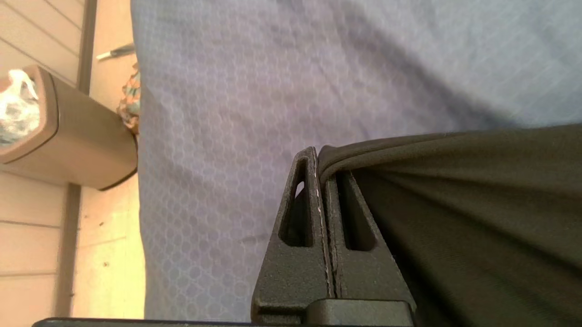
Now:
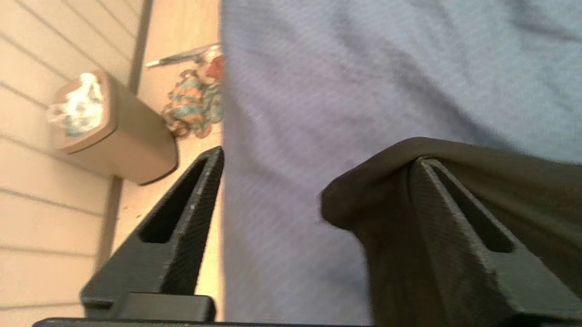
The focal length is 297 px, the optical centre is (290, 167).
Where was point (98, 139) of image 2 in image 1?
[38, 145]
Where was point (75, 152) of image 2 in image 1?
[12, 161]
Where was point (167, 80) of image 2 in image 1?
[120, 73]
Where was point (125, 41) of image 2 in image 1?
[66, 32]
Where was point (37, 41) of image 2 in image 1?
out of view
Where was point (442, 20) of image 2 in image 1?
out of view
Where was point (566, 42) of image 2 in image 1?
out of view
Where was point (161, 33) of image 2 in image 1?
[110, 22]
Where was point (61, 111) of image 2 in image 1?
out of view
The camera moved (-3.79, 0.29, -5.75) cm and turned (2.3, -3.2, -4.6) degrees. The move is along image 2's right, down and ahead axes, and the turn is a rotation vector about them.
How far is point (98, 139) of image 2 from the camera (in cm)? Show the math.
Same point in image 1: (38, 145)
Lens distortion: small
With the camera's turn undone = (38, 145) rotated by (-2.3, 3.2, 4.6) degrees = (68, 139)
Shift in x = 68 - 98 = -30 px
Pixels from centre = 68 - 290 = -222 px
Depth = (focal length * move right - pixels from centre * move ahead) / shift = (297 * (-3.79) - (-222) * (-5.75)) / (-30) = (-1125.63 - 1276.5) / (-30) = -2402.13 / (-30) = 80.1 cm
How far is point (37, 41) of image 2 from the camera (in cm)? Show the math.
Same point in image 1: out of view, so can't triangulate
Depth ~ 87.1 cm
